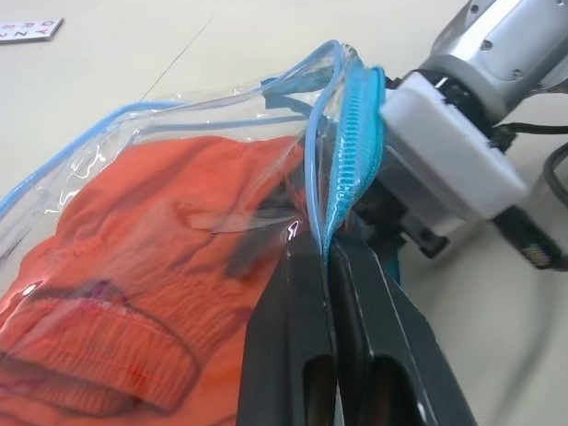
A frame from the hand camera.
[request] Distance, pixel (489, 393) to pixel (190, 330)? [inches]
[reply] 5.2 inches
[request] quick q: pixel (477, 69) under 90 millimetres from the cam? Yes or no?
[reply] no
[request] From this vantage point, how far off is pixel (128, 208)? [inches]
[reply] 7.0 inches
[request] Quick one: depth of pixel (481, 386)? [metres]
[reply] 0.158 metres
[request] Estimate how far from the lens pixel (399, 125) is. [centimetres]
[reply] 12.2 centimetres
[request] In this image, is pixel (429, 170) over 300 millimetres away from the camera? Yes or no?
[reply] no
